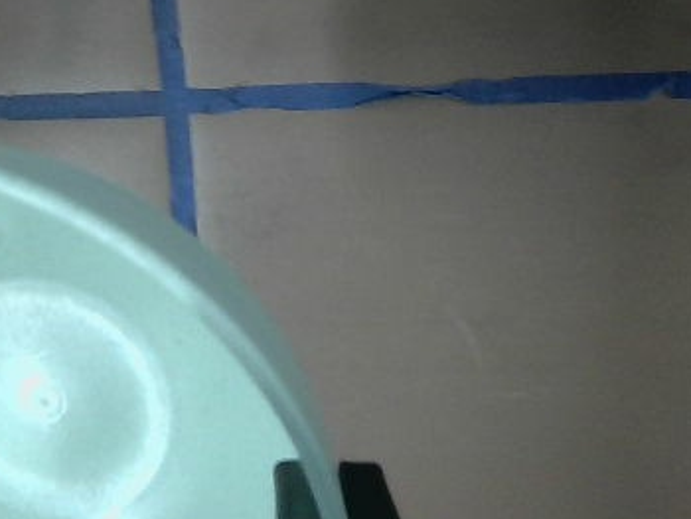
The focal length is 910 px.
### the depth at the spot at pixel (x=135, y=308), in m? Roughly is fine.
0.18 m from the camera.

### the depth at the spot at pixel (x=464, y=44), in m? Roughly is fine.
0.33 m from the camera.

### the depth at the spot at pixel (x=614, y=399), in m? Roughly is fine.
0.37 m from the camera.

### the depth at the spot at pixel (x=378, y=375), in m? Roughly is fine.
0.37 m from the camera.

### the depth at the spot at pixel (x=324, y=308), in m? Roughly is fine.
0.37 m from the camera.

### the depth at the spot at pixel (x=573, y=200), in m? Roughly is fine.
0.35 m from the camera.

